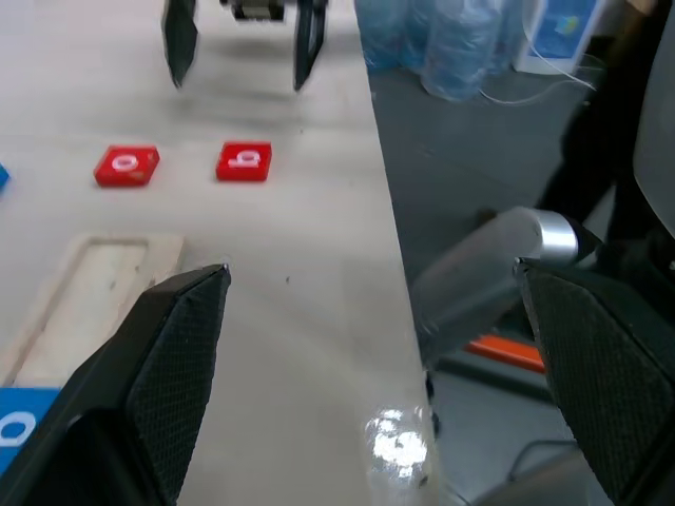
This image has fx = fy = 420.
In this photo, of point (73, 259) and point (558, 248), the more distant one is point (558, 248).
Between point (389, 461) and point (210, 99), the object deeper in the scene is point (210, 99).
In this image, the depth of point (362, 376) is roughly 17 cm.
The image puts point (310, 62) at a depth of 27 cm.
